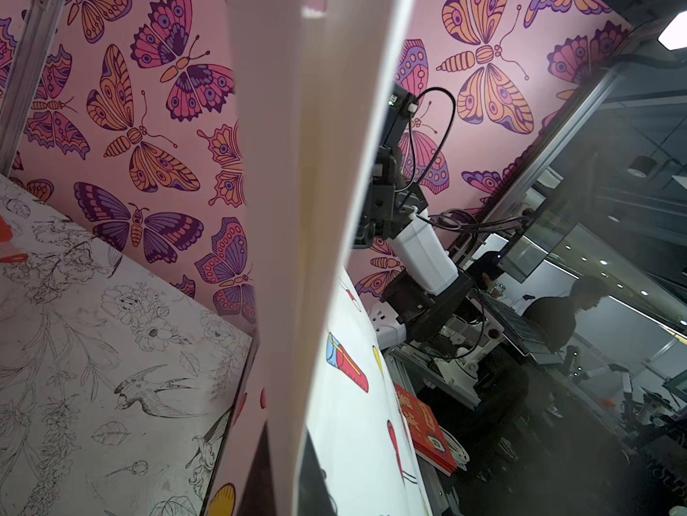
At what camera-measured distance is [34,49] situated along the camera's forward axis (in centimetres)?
56.6

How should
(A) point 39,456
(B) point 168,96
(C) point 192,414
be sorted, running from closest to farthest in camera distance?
1. (A) point 39,456
2. (C) point 192,414
3. (B) point 168,96

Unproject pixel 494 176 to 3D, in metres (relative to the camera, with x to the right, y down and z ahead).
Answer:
(0.306, -0.160, 0.748)

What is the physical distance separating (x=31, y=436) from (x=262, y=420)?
39.9 centimetres

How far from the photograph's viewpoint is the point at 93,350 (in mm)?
470

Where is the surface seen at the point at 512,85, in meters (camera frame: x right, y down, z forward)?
(0.318, -0.314, 0.695)

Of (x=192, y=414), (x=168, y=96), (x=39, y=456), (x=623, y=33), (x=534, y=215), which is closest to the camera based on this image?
(x=39, y=456)

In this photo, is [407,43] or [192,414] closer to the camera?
[192,414]

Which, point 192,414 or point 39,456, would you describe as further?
point 192,414

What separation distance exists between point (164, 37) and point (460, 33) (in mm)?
581

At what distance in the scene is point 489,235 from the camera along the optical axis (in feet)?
2.457

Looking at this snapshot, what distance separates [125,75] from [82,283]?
41.2 centimetres

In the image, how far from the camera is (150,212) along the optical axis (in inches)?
27.54

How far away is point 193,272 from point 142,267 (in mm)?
117

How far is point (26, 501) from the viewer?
0.298m

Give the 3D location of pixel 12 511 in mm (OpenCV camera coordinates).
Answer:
(-339, 245, 285)

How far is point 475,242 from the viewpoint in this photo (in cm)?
76.2

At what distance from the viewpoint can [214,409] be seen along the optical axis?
546mm

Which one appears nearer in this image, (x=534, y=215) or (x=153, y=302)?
(x=534, y=215)

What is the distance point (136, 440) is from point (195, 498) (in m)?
0.111

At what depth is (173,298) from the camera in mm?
688

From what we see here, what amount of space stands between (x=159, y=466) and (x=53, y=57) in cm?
77.9

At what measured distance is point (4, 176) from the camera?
609mm
